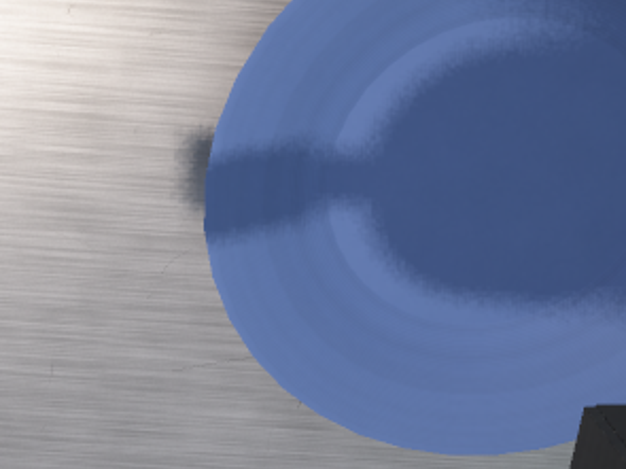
Operator: Please give distance of the plate near column 520, row 164 from the spot at pixel column 56, row 143.
A. 158mm
B. 313mm
Robot: A.
Operator: What's the distance to the spot at pixel column 429, row 198 from the camera position?
A. 287mm
B. 146mm
C. 38mm
D. 75mm
Robot: A.
Operator: Please estimate how far the spot at pixel column 493, row 194 lies from the spot at pixel column 429, row 198.
A. 41mm
B. 22mm
Robot: B.
Operator: How much distance separates the camera from the plate near column 520, row 164?
A. 67mm
B. 588mm
C. 285mm
D. 139mm
Robot: C.
Operator: How far back from the lens is the spot at pixel column 493, row 194?
A. 289mm
B. 150mm
Robot: A.
Operator: Taking depth into account, what's the distance between the spot at pixel column 247, row 329 and the spot at pixel column 512, row 96?
A. 77mm
B. 117mm
Robot: B.
Operator: Quick one: depth of the spot at pixel column 1, row 306?
A. 1371mm
B. 287mm
C. 628mm
D. 132mm
Robot: B.
